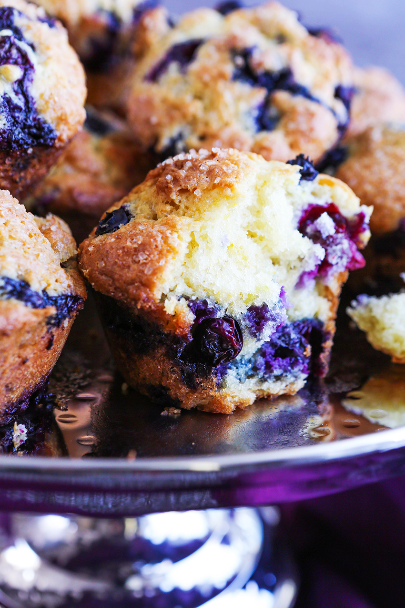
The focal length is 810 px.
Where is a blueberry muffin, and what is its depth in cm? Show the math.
Location: (224, 277)
Edges: (115, 353), (350, 192)
Apparent size = √((350 − 115)² + (353 − 192)²) = 285 px
Actual size ≈ 6.6 cm
Distance from the camera = focal length × actual size ÷ apparent size = 810 × 6.6 ÷ 285 = 18.8 cm
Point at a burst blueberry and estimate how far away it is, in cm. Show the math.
Location: (175, 57)
Edges: (145, 79), (203, 39)
Apparent size = √((203 − 145)² + (79 − 39)²) = 70 px
Actual size ≈ 2.1 cm
Distance from the camera = focal length × actual size ÷ apparent size = 810 × 2.1 ÷ 70 = 24.3 cm
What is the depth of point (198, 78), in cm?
23.6
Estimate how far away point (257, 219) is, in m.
0.191
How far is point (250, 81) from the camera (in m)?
0.235
